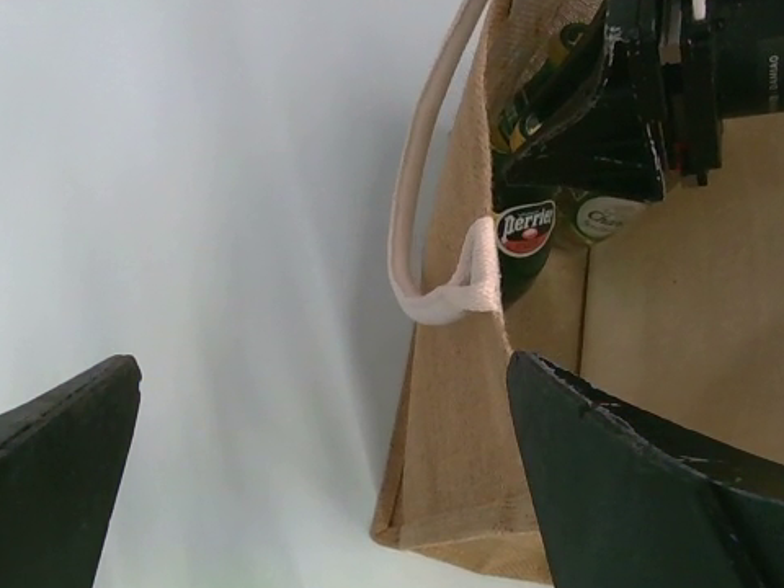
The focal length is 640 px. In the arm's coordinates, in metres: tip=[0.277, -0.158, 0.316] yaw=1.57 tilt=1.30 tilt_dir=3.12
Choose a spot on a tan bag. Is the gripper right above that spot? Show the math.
Tan bag: pixel (706, 317)
Where the gripper would land: (289, 502)
Offset right in the picture ≈ 0.257 m
Offset up in the picture ≈ 0.100 m
Picture right, in the arm's axes = (cos(yaw), sin(yaw)) = (cos(1.57), sin(1.57)) = (0.001, 1.000)
Picture up, in the arm's axes = (-sin(yaw), cos(yaw)) = (-1.000, 0.001)
Move = offset right * picture right + offset up * picture up = 0.257 * (0.001, 1.000) + 0.100 * (-1.000, 0.001) = (-0.100, 0.257) m
New position = tip + move = (0.277, -0.158) + (-0.100, 0.257) = (0.177, 0.099) m
Length of the move = sqrt((-0.100)^2 + 0.257^2) = 0.276 m
Lined up (within 0.02 m)? 0.276 >= 0.02, so no
